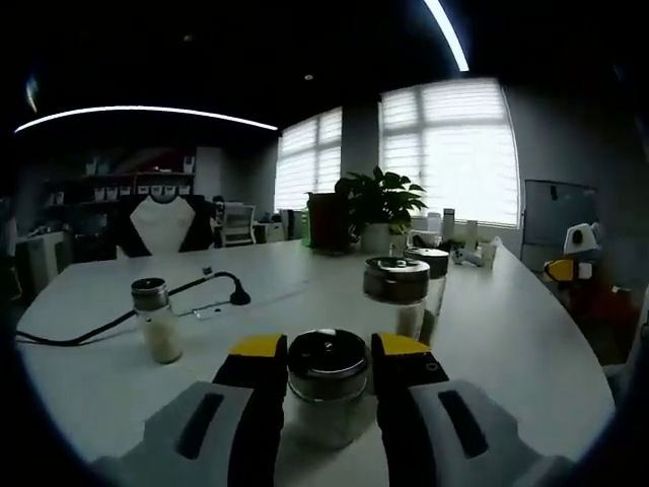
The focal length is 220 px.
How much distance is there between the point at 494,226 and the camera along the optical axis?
1.751m

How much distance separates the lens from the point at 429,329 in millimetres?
214

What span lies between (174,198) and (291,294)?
802 millimetres

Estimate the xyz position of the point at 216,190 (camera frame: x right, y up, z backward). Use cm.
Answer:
(-267.9, 118.4, -438.6)

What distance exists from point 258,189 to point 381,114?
3.182 m

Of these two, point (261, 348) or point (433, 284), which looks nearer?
point (261, 348)

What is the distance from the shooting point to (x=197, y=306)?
304mm

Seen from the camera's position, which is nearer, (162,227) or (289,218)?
(162,227)

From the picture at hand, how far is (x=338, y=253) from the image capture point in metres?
0.887

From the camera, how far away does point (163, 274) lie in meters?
0.437

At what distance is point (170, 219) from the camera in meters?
0.745

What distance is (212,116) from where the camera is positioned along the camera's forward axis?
8.821 feet

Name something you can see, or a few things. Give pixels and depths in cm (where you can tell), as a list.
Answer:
- potted plant (380,208): 85.4 cm
- white table (507,345)
- black cable (240,296)
- glass seasoning bottle (327,384)
- small bottle (155,320): 14.9 cm

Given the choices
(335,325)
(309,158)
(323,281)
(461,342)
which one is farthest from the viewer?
(309,158)

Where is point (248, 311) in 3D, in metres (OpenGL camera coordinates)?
(-0.135, -0.117, -0.319)

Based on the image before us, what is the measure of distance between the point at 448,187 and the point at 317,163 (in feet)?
7.095

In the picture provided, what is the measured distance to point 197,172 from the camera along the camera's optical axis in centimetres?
398.7

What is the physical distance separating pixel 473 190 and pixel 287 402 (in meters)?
2.465
